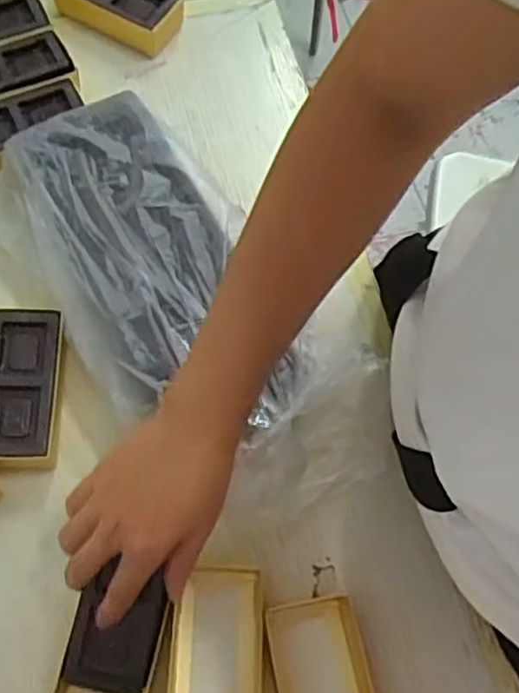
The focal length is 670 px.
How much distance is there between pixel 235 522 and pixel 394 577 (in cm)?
11.6

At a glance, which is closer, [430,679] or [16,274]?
[430,679]

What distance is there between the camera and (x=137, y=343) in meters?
0.431

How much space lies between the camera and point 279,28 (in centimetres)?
67.0

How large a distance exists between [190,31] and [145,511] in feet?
1.601

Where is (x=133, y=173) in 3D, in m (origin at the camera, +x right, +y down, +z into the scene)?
(-0.097, -0.132, 0.509)

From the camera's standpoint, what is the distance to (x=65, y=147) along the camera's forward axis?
51.5 cm

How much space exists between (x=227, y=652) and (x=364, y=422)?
0.188 m

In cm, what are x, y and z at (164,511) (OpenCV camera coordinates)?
(-5.3, 9.0, 36.6)

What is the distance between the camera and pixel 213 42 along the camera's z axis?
0.652 metres

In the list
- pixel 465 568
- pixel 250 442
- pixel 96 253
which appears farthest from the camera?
pixel 96 253

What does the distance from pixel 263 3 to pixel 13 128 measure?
0.944 ft

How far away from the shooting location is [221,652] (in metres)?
0.443

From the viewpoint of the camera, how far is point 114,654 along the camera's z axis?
401mm

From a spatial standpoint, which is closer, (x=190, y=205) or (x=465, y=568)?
(x=465, y=568)

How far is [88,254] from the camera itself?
461mm

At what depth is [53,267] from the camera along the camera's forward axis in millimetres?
457

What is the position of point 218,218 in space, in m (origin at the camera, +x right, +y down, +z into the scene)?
(-0.032, -0.094, 0.498)

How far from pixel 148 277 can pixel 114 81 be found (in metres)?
0.273

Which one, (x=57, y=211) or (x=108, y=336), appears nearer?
(x=108, y=336)

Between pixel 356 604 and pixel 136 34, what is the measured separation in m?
0.528

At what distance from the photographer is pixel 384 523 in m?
0.488

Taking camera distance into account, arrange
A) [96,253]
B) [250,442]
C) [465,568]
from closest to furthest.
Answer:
1. [465,568]
2. [250,442]
3. [96,253]
